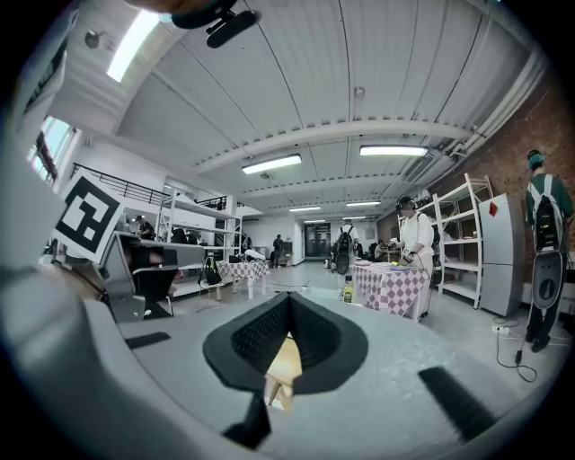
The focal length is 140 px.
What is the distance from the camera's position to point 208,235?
207.11 inches

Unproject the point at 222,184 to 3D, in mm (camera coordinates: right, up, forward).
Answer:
(-2049, 1258, 3817)

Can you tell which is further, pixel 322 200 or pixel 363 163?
pixel 322 200

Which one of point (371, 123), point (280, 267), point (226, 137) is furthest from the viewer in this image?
point (280, 267)

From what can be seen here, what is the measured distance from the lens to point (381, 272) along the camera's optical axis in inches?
44.83

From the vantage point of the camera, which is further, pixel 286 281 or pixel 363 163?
pixel 286 281

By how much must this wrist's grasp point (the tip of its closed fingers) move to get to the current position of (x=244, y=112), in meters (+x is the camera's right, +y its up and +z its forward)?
(-0.628, 1.677, 1.451)

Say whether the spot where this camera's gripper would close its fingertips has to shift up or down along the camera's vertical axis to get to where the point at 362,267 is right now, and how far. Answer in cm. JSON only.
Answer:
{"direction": "down", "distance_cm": 47.7}

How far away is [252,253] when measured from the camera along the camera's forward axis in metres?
2.433

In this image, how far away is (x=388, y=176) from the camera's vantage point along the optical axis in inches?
121.61

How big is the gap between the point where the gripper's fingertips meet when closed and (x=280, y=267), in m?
5.995

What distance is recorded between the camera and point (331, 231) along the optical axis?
597.1 centimetres

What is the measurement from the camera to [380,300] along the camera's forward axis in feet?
3.340

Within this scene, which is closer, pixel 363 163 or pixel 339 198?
pixel 363 163

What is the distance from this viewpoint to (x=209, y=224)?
533.0 cm

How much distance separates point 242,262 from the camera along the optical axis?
7.288 ft

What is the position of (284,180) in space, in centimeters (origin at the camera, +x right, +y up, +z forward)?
(-12.9, 128.7, 371.1)

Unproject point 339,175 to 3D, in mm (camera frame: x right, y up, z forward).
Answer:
(1344, 1334, 3366)

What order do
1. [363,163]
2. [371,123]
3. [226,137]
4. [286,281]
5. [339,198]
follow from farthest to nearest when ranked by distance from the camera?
1. [339,198]
2. [286,281]
3. [363,163]
4. [226,137]
5. [371,123]

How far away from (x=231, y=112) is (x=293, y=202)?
4.059m

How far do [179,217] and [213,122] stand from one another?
5.030m

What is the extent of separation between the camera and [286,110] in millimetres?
1555

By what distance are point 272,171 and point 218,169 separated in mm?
1351

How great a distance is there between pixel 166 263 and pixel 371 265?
2.035 meters

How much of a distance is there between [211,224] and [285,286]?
415.1 centimetres

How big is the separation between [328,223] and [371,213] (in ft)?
6.244

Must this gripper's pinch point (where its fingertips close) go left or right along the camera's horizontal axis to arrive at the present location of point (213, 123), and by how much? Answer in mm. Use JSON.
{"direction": "left", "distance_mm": 1187}
